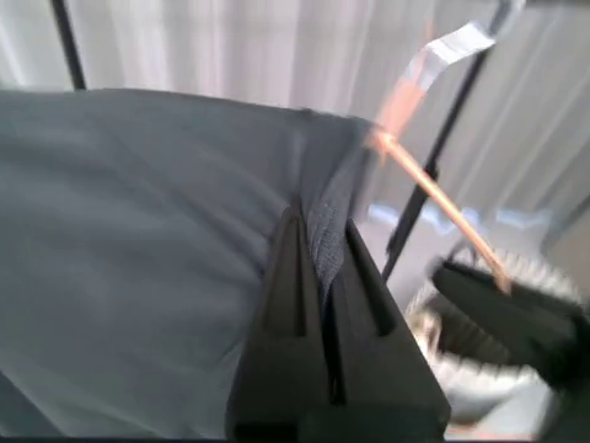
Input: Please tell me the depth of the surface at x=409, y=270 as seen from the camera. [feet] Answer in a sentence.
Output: In this image, the depth of the surface at x=409, y=270 is roughly 5.5 feet.
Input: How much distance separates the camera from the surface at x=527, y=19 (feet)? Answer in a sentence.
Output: As far as I can tell, the surface at x=527, y=19 is 4.1 feet from the camera.
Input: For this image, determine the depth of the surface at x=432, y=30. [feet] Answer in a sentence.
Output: Measured from the camera, the surface at x=432, y=30 is 4.0 feet away.
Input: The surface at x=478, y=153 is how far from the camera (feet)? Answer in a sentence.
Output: The z-distance from the camera to the surface at x=478, y=153 is 5.3 feet.
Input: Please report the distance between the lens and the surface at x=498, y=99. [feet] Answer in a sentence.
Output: The estimated depth of the surface at x=498, y=99 from the camera is 4.7 feet.
